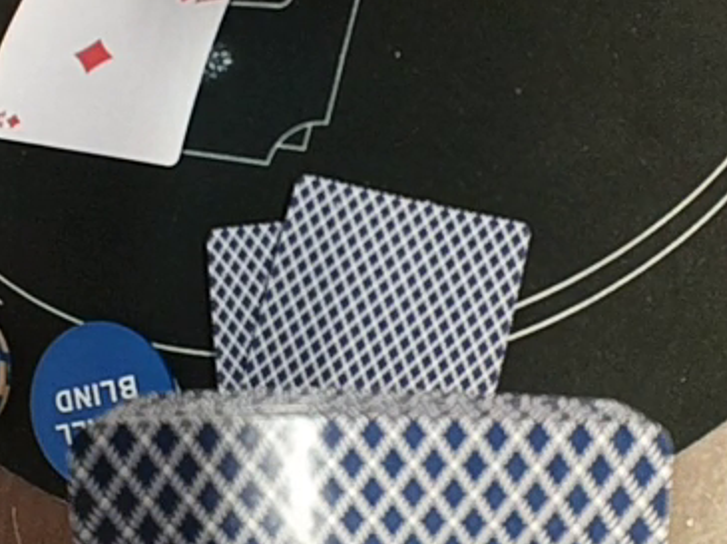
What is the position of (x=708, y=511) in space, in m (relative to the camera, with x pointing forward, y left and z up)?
(0.151, -0.089, -0.063)

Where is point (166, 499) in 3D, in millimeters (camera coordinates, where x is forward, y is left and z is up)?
(53, 17, -19)

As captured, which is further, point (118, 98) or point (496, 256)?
point (118, 98)

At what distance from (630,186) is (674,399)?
0.056 metres

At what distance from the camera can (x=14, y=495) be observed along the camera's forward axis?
18.2 centimetres

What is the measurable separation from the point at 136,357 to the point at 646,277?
13.7 centimetres

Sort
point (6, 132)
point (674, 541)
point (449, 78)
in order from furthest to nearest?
point (6, 132) → point (449, 78) → point (674, 541)

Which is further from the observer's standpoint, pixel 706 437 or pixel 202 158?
pixel 202 158

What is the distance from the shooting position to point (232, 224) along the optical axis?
181 millimetres

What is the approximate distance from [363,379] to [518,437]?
0.369 ft

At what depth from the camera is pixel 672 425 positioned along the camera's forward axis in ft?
0.505

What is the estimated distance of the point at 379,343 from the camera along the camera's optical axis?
16.7 cm

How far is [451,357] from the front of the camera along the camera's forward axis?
0.163 m

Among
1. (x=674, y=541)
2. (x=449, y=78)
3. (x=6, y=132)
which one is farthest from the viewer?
(x=6, y=132)

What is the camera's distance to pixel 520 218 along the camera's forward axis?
168 mm

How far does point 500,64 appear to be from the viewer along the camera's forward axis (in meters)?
0.176

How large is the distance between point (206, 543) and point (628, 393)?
131mm

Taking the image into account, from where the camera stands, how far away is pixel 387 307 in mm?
169

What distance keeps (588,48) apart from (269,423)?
157 millimetres

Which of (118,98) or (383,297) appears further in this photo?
(118,98)

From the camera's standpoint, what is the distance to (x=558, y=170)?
0.554 feet

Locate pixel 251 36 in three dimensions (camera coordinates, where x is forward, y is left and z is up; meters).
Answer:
(0.190, 0.033, 0.070)

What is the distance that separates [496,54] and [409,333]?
0.263 feet
